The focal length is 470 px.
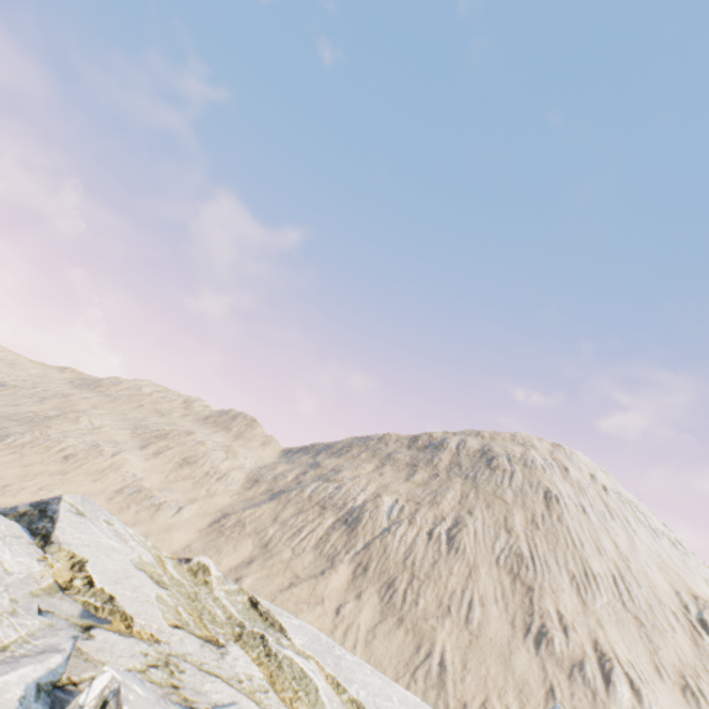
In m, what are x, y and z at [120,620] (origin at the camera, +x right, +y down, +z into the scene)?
(-6.64, 7.50, 13.89)

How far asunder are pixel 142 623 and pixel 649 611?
64.5 metres

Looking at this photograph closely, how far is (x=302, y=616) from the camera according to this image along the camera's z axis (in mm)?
47888

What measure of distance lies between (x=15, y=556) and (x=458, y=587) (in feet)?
167

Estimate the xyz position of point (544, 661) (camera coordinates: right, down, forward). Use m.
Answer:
(17.96, 28.90, 47.16)

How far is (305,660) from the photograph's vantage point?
666 inches

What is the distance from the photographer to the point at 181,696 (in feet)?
41.2

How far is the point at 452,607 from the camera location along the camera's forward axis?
52179mm

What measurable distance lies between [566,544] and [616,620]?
443 inches

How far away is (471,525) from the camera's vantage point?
6627 cm

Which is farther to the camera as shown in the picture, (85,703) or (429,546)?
(429,546)

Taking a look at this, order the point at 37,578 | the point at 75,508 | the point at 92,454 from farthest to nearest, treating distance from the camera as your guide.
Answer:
the point at 92,454 > the point at 75,508 > the point at 37,578

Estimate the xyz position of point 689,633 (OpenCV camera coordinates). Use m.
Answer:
(38.27, 31.80, 56.95)

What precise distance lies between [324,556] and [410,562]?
10.4m

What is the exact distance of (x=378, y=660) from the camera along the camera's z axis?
147 feet

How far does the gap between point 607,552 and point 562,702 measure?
97.1ft

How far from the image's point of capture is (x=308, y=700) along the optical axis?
51.7 ft

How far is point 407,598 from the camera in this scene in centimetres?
5264

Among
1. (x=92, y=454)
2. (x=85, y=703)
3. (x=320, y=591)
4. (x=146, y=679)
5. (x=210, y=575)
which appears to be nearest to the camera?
(x=85, y=703)

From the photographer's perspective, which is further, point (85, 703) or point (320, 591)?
point (320, 591)

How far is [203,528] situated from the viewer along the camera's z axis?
210ft

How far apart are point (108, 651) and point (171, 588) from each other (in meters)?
4.49

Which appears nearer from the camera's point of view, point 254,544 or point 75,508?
point 75,508
